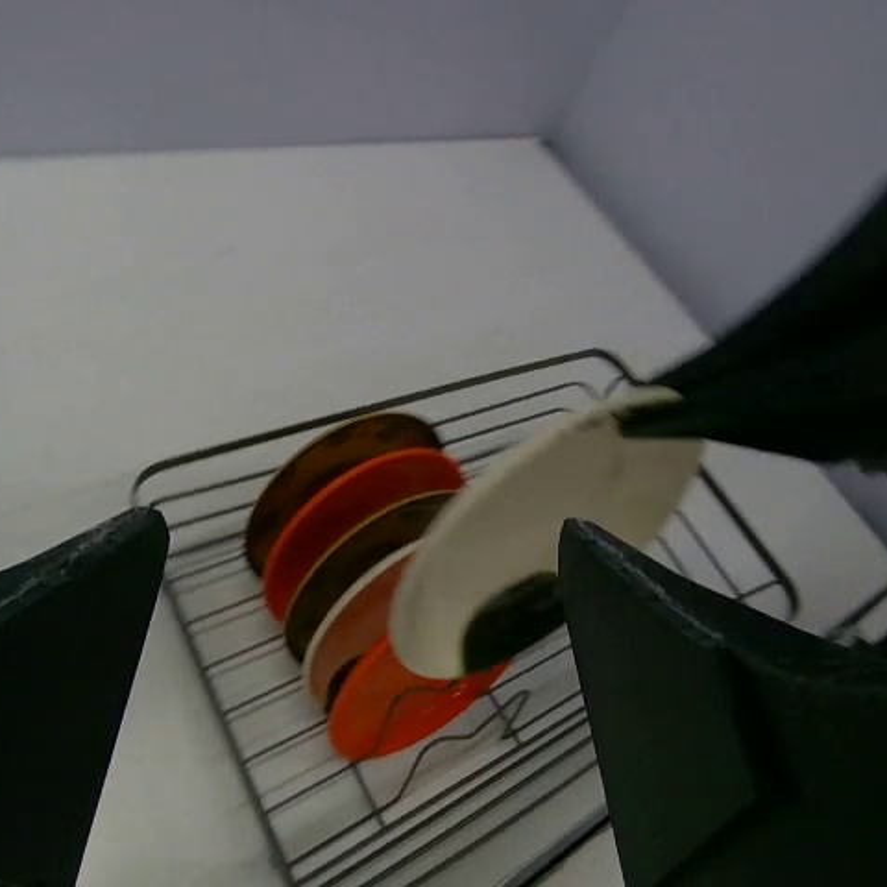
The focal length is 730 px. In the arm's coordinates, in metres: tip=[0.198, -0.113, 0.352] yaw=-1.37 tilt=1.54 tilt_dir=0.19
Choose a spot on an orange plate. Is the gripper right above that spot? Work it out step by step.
Orange plate: at (400, 475)
Going straight down, the gripper lands at: (180, 829)
Error right in the picture ≈ 0.081 m
Error up in the picture ≈ 0.166 m
Picture right, in the arm's axes = (cos(yaw), sin(yaw)) = (cos(-1.37), sin(-1.37)) = (0.199, -0.980)
Picture up, in the arm's axes = (-sin(yaw), cos(yaw)) = (0.980, 0.199)
Move = error right × picture right + error up × picture up = 0.081 × (0.199, -0.980) + 0.166 × (0.980, 0.199) = (0.179, -0.046) m
Goal = tip + move = (0.198, -0.113) + (0.179, -0.046) = (0.377, -0.159) m
Distance to move = √(0.179² + (-0.046)²) = 0.185 m
Lined up (within 0.02 m)? 0.185 ≥ 0.02, so no
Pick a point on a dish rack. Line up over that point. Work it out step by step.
Dish rack: at (490, 799)
Going straight down, the gripper lands at: (180, 829)
Error right in the picture ≈ 0.194 m
Error up in the picture ≈ 0.031 m
Picture right, in the arm's axes = (cos(yaw), sin(yaw)) = (cos(-1.37), sin(-1.37)) = (0.199, -0.980)
Picture up, in the arm's axes = (-sin(yaw), cos(yaw)) = (0.980, 0.199)
Move = error right × picture right + error up × picture up = 0.194 × (0.199, -0.980) + 0.031 × (0.980, 0.199) = (0.069, -0.184) m
Goal = tip + move = (0.198, -0.113) + (0.069, -0.184) = (0.267, -0.297) m
Distance to move = √(0.069² + (-0.184)²) = 0.197 m
Lined up to begin with (within 0.02 m)? 0.197 ≥ 0.02, so no
